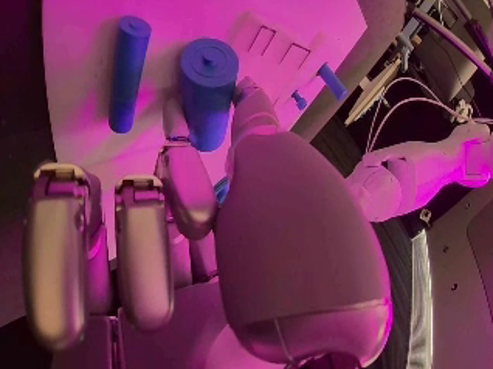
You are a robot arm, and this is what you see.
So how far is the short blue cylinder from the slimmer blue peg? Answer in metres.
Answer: Approx. 0.041 m
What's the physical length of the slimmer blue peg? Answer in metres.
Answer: Approx. 0.049 m
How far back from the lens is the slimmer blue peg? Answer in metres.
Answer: Approx. 0.082 m
